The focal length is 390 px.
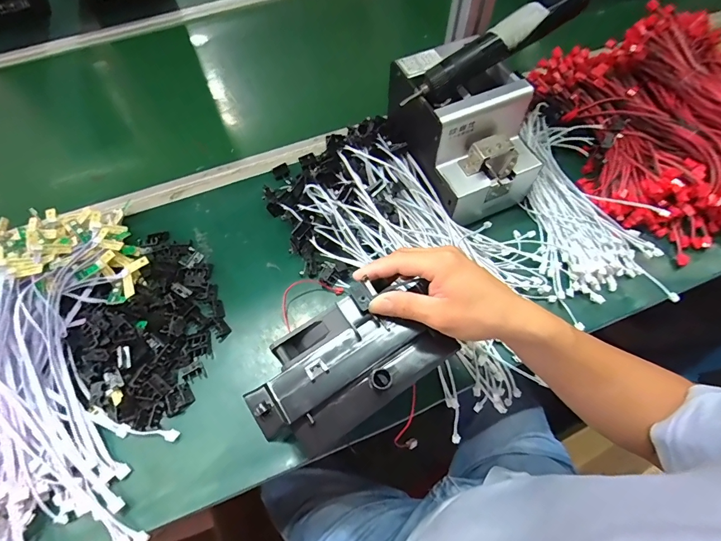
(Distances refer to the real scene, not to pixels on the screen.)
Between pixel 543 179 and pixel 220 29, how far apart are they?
1354 mm

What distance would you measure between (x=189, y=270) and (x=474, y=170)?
382 mm

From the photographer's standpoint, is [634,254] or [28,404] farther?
[634,254]

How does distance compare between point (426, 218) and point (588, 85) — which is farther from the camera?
point (588, 85)

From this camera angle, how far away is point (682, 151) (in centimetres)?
50.9

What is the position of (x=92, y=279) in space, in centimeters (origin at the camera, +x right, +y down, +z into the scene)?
(-33.3, 1.1, 48.0)

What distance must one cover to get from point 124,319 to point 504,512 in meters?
0.458

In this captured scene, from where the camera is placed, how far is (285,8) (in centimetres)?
124.3

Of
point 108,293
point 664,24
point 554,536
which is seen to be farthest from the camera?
point 664,24

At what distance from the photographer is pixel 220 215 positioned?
1.780ft

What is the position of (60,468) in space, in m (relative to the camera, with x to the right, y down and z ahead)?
(-0.294, 0.193, 0.379)

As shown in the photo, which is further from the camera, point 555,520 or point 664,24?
point 664,24

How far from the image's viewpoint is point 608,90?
56.0cm

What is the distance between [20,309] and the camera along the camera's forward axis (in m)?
0.436

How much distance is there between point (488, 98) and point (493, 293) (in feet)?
0.873

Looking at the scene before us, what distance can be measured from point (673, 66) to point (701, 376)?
2.605 ft

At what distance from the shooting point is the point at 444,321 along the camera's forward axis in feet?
0.990

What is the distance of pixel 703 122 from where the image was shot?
50.6 centimetres

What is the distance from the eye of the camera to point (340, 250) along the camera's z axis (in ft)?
1.627

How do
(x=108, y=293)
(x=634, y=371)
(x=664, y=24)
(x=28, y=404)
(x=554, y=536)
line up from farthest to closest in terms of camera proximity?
1. (x=664, y=24)
2. (x=108, y=293)
3. (x=28, y=404)
4. (x=634, y=371)
5. (x=554, y=536)

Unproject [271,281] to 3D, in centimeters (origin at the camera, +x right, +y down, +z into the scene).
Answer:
(-11.6, 1.4, 50.1)

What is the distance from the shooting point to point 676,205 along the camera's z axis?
0.491 meters

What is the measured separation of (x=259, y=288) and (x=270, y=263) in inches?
1.45
